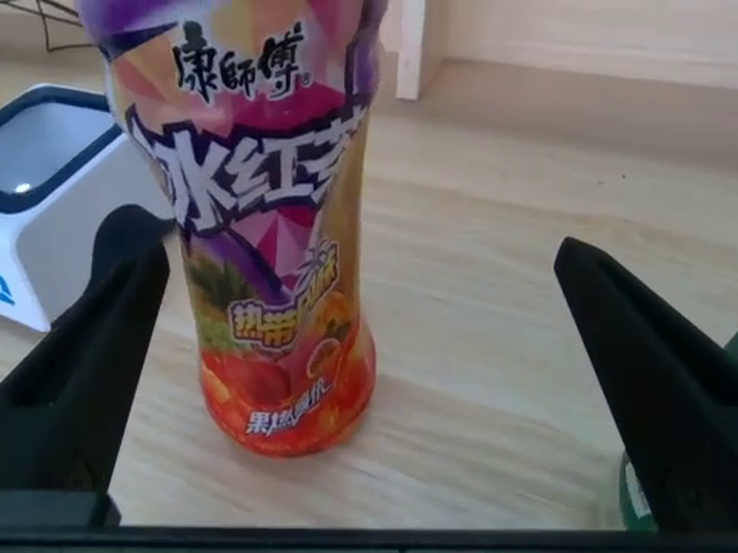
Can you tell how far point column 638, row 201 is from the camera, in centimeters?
31.3 centimeters

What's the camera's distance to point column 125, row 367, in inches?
3.7 inches

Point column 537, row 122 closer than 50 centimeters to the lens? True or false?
true

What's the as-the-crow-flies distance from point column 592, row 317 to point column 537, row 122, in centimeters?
31.1 centimeters

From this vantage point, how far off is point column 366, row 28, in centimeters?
9.6 centimeters

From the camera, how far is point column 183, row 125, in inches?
3.6 inches

